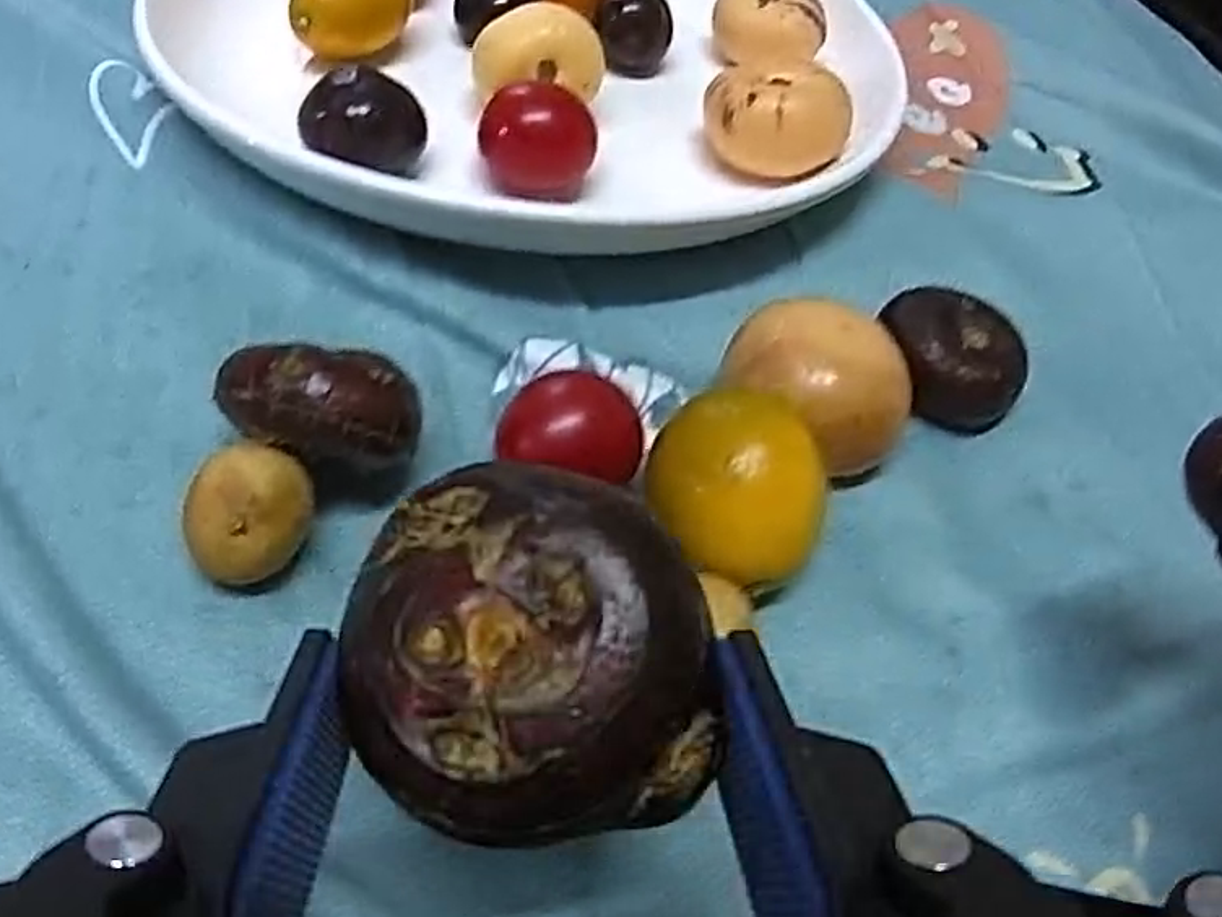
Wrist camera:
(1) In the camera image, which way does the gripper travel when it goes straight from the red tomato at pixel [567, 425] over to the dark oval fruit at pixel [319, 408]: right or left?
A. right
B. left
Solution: B
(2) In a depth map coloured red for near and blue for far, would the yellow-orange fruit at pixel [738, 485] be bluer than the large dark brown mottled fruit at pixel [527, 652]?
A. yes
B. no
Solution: A
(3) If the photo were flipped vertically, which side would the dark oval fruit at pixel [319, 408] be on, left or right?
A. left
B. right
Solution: A
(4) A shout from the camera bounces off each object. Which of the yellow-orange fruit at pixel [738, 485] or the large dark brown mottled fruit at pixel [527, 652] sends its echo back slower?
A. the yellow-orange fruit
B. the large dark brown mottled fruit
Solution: A
